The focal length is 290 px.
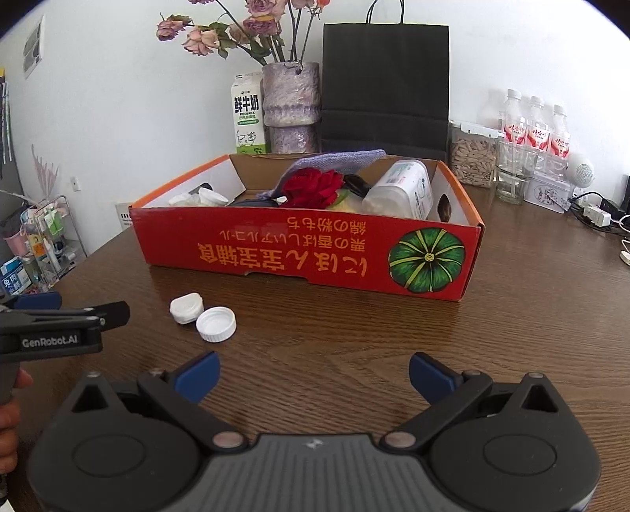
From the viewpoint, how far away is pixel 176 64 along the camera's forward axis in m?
0.63

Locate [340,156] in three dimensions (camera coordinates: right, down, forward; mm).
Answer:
(22, -113, 243)

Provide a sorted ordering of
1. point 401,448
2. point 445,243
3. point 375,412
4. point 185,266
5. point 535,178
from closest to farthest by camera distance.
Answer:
point 401,448 < point 375,412 < point 445,243 < point 185,266 < point 535,178

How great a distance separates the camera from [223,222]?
0.768ft

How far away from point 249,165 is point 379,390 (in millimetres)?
396

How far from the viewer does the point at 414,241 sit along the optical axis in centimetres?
20.5

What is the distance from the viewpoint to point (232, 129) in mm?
721

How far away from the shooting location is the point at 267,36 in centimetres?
41.3

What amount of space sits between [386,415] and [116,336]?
0.744 feet

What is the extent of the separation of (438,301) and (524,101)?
0.56 metres

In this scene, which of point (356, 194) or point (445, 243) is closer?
point (445, 243)

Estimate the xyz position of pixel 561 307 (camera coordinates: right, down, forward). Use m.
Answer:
(0.248, 0.024, 0.218)

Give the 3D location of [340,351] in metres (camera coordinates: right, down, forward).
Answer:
(0.017, 0.046, 0.197)

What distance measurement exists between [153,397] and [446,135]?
58.7cm

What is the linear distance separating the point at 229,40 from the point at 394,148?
1.397 ft

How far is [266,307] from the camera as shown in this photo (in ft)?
0.78

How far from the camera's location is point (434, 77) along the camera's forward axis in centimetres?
40.8

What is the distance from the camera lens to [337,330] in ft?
0.70

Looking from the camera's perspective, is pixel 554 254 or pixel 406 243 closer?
pixel 406 243

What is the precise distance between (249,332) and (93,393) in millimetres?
152

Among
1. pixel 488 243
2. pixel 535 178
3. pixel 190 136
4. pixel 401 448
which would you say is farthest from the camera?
pixel 190 136

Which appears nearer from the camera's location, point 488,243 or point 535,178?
point 488,243

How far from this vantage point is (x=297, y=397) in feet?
0.56
